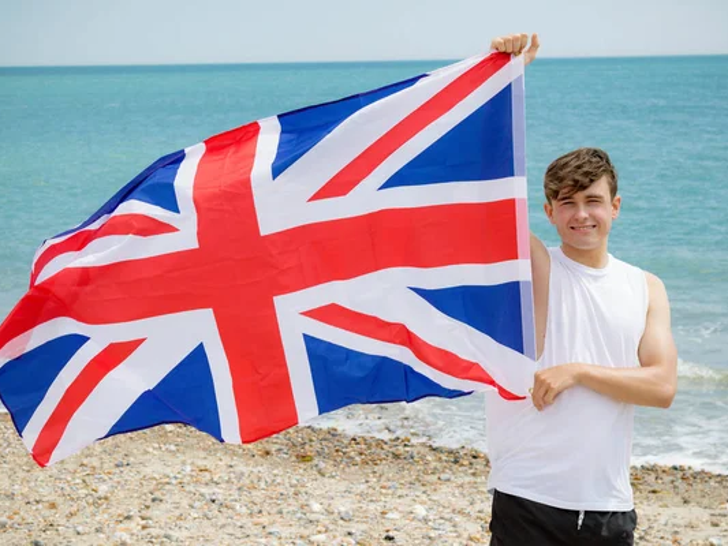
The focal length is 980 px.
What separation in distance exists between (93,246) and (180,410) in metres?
0.69

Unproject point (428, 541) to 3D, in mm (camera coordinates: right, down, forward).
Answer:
(385, 1609, 5870)

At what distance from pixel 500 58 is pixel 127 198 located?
149cm

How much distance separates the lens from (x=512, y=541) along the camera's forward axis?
121 inches

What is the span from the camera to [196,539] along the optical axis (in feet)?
19.0

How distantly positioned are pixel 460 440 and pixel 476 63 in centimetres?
582

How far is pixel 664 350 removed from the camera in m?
3.03

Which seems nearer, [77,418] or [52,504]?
[77,418]

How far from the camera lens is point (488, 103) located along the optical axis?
357 centimetres

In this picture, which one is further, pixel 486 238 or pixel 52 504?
pixel 52 504

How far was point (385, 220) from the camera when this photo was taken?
362 cm

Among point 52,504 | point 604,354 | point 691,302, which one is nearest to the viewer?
point 604,354

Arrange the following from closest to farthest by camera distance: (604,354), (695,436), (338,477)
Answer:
(604,354), (338,477), (695,436)

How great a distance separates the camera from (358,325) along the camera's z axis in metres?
3.58

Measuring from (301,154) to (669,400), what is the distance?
1.58m

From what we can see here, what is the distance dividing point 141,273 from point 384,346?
938 millimetres

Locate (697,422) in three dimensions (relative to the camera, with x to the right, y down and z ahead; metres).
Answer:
(3.28, 1.47, 9.63)

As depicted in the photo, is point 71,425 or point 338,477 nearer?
point 71,425

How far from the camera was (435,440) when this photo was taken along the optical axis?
8.87m

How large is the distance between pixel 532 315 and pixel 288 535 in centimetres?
318

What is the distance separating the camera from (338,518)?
6278 millimetres

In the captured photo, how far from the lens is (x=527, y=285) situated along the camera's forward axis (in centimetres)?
330

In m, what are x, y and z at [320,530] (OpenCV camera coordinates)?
(-0.27, 1.58, 6.02)
